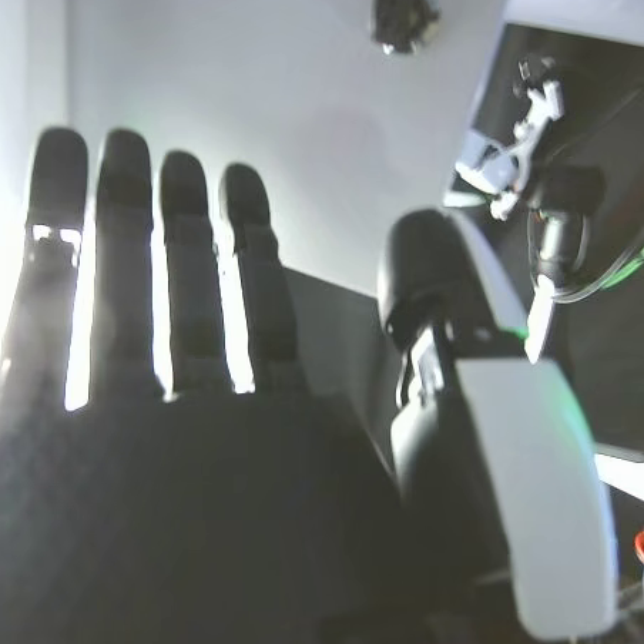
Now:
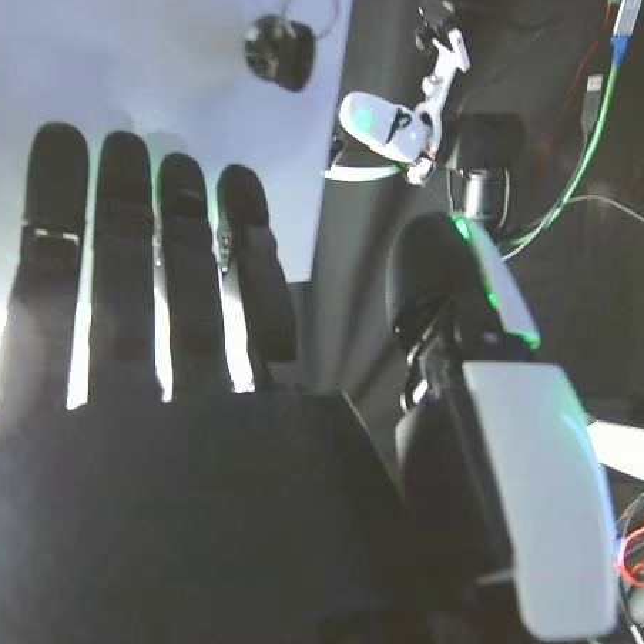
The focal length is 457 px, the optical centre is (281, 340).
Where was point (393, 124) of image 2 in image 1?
[483, 155]
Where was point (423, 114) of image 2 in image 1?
[514, 156]
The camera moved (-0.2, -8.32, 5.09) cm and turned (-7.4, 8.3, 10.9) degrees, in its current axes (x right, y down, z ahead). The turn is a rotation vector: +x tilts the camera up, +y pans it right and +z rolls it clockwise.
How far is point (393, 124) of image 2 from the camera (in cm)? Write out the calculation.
Match in image 1: (483, 155)
Lens distortion: small
Corrected for the turn = (483, 155) rotated by (7.4, -8.3, -10.9) degrees = (375, 63)
Disparity in y = 63 - 124 = -61 px
Pixels from centre = 63 - 340 = -277 px
Depth = (focal length * move down - pixels from centre * move ahead) / disparity = (457 * (-8.32) - (-277) * 5.09) / (-61) = (-3802.24 - (-1409.93)) / (-61) = -2392.31 / (-61) = 39.2 cm
